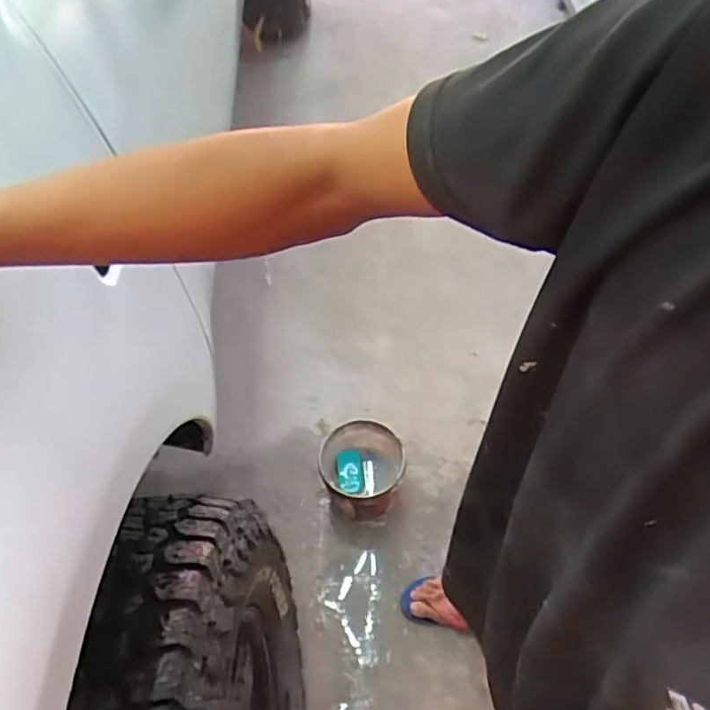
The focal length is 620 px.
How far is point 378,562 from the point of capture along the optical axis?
60.64 inches

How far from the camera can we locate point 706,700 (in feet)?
0.76

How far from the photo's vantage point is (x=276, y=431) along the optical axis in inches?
66.31

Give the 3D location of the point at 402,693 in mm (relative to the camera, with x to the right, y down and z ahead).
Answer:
(105, 739, 1360)

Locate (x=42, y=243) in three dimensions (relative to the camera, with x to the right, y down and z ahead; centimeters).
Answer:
(-17.9, -6.4, 35.8)

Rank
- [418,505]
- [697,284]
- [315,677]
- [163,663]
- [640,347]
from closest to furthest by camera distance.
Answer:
1. [697,284]
2. [640,347]
3. [163,663]
4. [315,677]
5. [418,505]

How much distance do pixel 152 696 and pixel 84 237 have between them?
1.621 feet

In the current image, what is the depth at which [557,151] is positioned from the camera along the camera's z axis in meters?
0.27

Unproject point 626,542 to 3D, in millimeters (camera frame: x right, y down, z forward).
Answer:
(116, 80, 266)

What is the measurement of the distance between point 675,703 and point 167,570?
2.042 ft

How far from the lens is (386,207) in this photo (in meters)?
0.37

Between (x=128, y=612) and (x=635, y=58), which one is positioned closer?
(x=635, y=58)

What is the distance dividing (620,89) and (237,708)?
1.04m

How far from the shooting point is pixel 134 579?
0.72 meters

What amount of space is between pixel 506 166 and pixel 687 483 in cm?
15.3

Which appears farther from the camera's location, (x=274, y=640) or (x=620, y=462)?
(x=274, y=640)

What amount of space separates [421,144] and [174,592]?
60.6 cm

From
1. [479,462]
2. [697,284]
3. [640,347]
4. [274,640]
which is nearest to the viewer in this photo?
[697,284]

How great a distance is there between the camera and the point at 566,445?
0.30m

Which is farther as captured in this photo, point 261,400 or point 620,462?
point 261,400

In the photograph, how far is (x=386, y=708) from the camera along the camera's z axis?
134.6 centimetres

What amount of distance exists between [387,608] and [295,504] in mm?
347

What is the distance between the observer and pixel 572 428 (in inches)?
11.58
